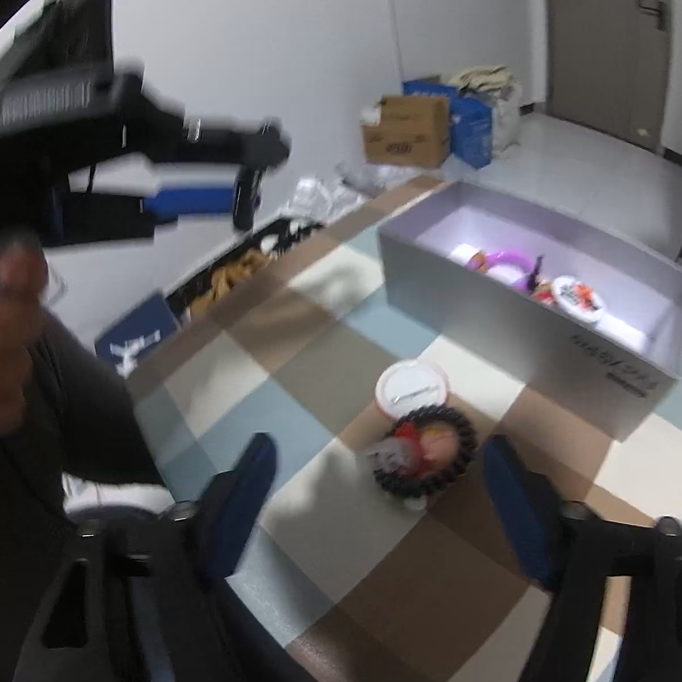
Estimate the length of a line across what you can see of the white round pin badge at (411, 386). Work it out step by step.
Physical size ≈ 4.3 cm
Edge pixels: (375, 399), (445, 374)
Apparent size = √((445 - 375)² + (399 - 374)²) = 74 px
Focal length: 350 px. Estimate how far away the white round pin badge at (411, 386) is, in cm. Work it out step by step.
Depth = focal length × physical size / apparent size = 350 × 4.3 / 74 = 20.3 cm
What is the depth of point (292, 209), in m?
1.056
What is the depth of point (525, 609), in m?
0.116
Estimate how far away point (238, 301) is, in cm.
26.9
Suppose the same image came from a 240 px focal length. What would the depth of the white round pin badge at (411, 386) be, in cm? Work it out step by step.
Depth = focal length × physical size / apparent size = 240 × 4.3 / 74 = 13.9 cm
